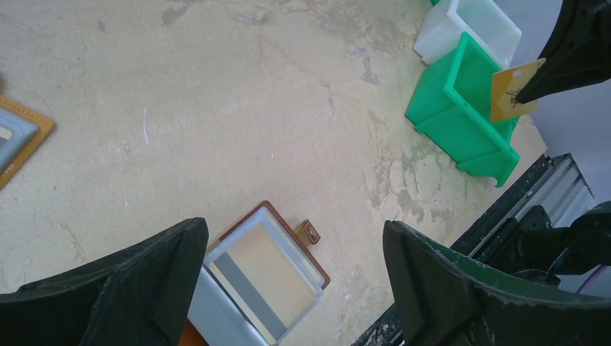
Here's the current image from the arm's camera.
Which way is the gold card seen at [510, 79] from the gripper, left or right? Right.
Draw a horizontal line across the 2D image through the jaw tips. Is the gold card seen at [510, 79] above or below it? Above.
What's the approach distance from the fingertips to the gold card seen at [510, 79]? 24.5 cm.
